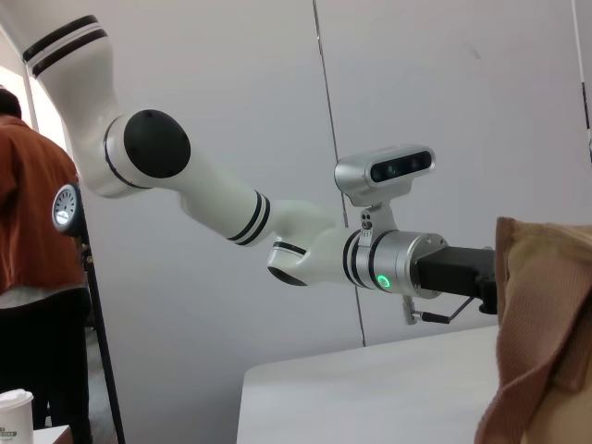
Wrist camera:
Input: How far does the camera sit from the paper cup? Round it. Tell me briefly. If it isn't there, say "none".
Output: Estimated at 114 cm.
